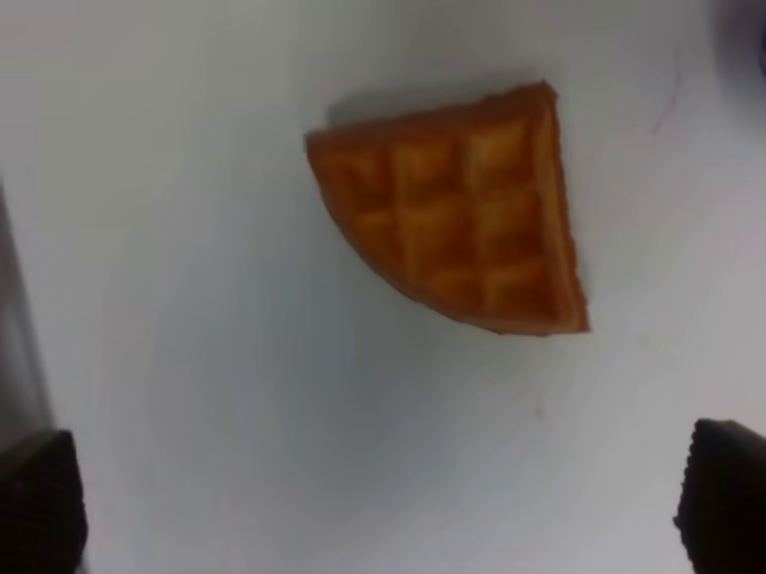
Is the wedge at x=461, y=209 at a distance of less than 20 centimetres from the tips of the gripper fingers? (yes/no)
Yes

